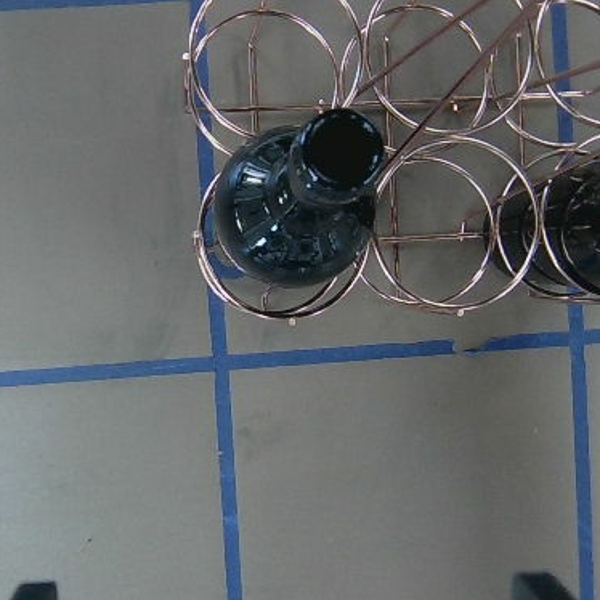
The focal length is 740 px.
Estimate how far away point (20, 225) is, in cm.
47.3
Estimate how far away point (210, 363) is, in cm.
48.1
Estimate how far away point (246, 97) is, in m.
0.475
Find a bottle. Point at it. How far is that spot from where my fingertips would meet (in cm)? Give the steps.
Where the fingertips would meet: pixel (281, 594), depth: about 16.0 cm
Bottle: pixel (305, 193), depth: about 24.2 cm
Ahead = object depth - fingertip depth = 24.2 - 16.0 = 8.2 cm
Right of the fingertips: about 1.3 cm
Down from the fingertips: about -10.0 cm
Straight-line distance = sqrt(ahead^2 + right^2 + down^2) = sqrt(8.2^2 + 1.3^2 + (-10.0)^2) = 13.0 cm
